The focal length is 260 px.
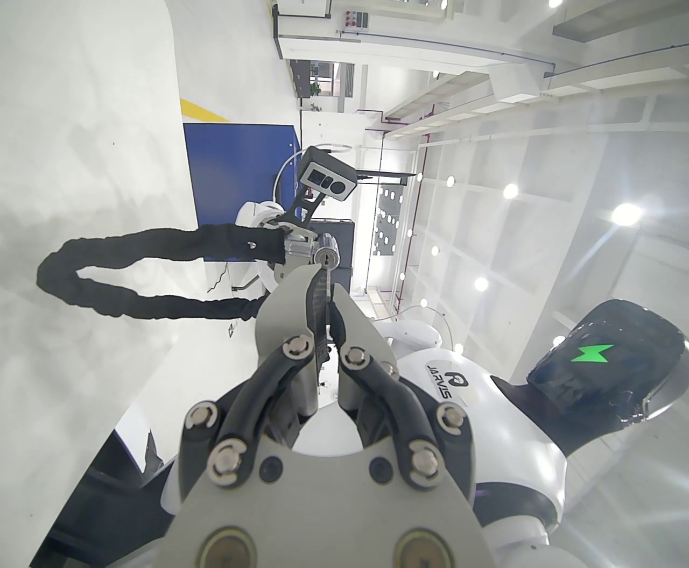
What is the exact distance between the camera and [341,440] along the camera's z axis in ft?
1.27

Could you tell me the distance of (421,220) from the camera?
22.121 ft

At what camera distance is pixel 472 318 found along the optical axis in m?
5.08

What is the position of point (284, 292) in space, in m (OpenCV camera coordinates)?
(-0.020, 0.002, 0.114)

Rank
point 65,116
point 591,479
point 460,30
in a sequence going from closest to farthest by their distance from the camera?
1. point 65,116
2. point 591,479
3. point 460,30

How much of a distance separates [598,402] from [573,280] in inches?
179.38

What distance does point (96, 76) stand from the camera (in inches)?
10.79

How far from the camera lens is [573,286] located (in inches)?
143.16

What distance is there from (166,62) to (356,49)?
5266 mm

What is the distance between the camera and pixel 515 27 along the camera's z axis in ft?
11.32

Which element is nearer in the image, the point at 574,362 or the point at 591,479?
the point at 574,362

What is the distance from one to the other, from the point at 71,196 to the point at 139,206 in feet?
0.40

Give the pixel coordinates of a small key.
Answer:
[329,285]

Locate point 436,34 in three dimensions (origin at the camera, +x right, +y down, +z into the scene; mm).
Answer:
(1658, -3910, 3690)

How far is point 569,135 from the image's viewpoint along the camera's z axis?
3.44m

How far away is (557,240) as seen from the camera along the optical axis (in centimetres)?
361.6

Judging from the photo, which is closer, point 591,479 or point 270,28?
point 591,479

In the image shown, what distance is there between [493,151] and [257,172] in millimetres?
5557
